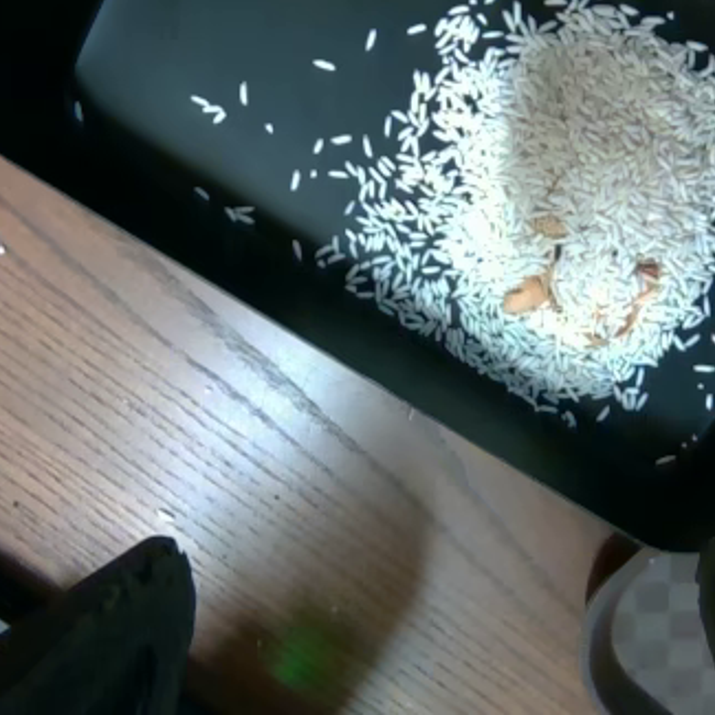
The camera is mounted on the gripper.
To bring the jaws onto the tray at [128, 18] vertically in the wrist view, the gripper should travel 5.9cm up.
The along-axis distance from the fingertips to the tray works out to 17.9cm.
From the hand's current position, the tray is to the left.
